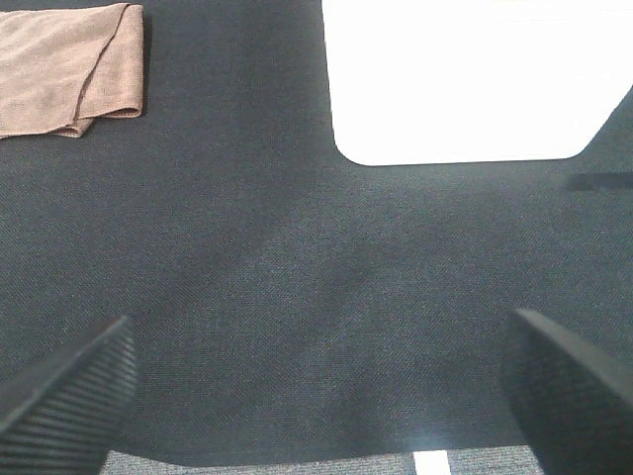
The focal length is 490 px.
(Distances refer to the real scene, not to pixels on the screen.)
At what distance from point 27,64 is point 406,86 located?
36.7 cm

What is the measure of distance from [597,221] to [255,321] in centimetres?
27.4

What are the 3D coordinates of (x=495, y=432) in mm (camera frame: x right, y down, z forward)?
(110, 131, 307)

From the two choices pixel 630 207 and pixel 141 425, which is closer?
pixel 141 425

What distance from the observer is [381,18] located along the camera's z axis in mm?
286

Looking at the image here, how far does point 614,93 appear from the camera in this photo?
0.349 m

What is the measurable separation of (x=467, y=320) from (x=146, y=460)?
0.225m

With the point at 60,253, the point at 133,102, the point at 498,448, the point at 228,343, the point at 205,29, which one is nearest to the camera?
the point at 498,448

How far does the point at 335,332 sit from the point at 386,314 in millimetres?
38

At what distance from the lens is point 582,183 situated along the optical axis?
40.8 cm

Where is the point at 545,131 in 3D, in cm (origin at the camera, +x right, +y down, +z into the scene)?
(17.7, -6.9, 38.6)

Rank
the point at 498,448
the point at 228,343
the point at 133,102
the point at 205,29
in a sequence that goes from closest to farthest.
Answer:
the point at 498,448 < the point at 228,343 < the point at 133,102 < the point at 205,29

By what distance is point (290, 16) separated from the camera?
1.752ft

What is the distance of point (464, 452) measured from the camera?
0.302 metres

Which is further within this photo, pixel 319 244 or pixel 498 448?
pixel 319 244

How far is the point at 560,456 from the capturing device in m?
0.091

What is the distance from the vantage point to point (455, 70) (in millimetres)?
324

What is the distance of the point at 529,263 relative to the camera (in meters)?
0.369

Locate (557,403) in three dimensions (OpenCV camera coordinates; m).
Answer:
(0.044, 0.034, 0.092)

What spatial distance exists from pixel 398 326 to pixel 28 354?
25.1cm

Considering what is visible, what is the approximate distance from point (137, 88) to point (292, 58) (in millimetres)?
151

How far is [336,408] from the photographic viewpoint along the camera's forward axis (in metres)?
0.316

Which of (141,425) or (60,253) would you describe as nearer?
(141,425)
